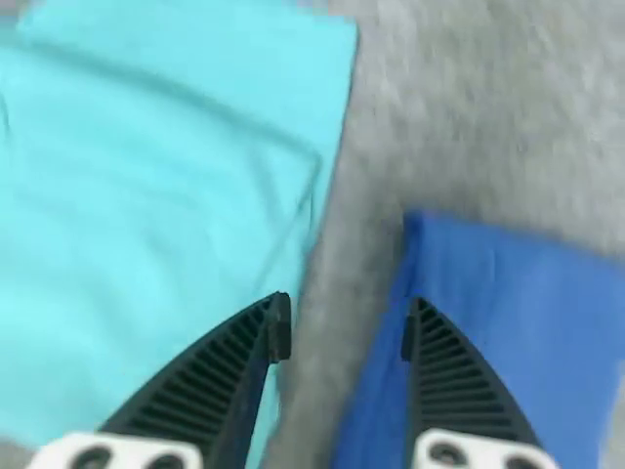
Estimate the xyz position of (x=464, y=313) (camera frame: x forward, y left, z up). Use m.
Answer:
(0.194, -0.063, -0.034)

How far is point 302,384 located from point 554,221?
153 millimetres

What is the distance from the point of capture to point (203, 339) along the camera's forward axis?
106 millimetres

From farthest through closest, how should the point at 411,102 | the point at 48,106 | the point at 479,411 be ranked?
the point at 411,102 > the point at 48,106 > the point at 479,411

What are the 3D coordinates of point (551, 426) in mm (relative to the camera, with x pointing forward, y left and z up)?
(214, -111, -93)

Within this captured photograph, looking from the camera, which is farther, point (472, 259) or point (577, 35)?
point (577, 35)

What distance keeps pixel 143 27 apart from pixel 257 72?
1.91 inches

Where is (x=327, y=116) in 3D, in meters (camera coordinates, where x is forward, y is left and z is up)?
(0.200, -0.003, 0.054)

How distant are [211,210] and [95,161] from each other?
5.0 cm

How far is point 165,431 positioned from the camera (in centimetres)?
8.0

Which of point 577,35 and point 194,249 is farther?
point 577,35

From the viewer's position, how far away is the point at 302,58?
195mm

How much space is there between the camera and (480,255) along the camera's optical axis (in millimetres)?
196

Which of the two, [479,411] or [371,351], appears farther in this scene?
[371,351]

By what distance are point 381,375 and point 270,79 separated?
0.140 m

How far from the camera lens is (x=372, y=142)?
0.674 feet

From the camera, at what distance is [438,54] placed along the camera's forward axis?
0.207m

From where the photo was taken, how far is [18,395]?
18.8cm

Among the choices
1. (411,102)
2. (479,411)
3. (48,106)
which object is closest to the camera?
(479,411)

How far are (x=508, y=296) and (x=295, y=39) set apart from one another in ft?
0.489

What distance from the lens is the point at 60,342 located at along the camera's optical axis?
0.619 feet

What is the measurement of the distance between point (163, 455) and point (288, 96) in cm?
15.7

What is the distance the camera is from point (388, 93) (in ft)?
0.670
